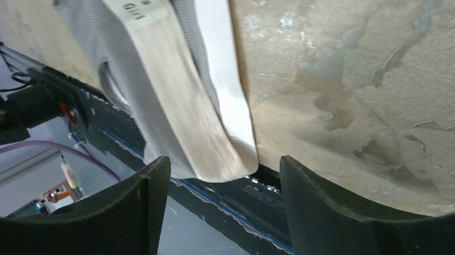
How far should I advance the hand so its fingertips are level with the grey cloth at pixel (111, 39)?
7.6 centimetres more.
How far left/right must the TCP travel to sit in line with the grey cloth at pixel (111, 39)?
7.6 centimetres left to line up with the grey cloth at pixel (111, 39).
